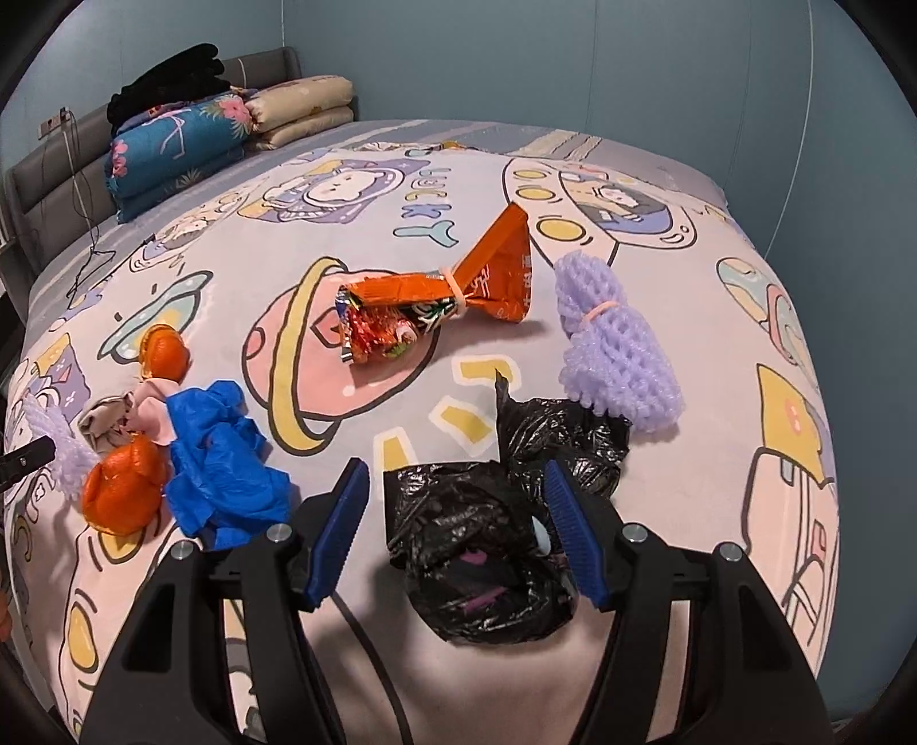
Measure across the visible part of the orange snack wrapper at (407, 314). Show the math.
True size ≈ 12.2 cm
Opposite edges: (342, 347), (530, 255)
Apparent size = √((530 - 342)² + (347 - 255)²) = 209 px
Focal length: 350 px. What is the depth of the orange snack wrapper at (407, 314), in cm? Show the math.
Distance = focal length × true size / apparent size = 350 × 12.2 / 209 = 20.4 cm
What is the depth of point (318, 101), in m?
1.188
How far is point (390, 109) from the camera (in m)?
1.402
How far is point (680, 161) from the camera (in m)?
0.960
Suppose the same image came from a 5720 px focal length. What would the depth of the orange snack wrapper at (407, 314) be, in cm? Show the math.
Distance = focal length × true size / apparent size = 5720 × 12.2 / 209 = 333.9 cm
